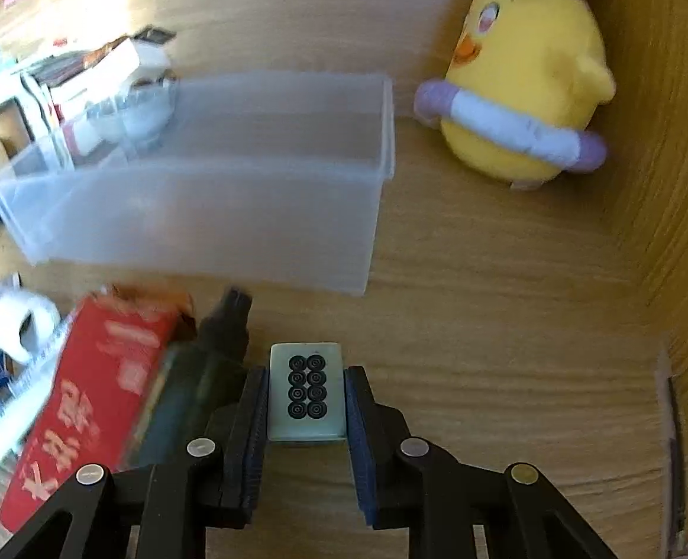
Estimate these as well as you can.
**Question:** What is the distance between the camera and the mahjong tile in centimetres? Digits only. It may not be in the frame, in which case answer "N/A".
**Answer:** 11.1

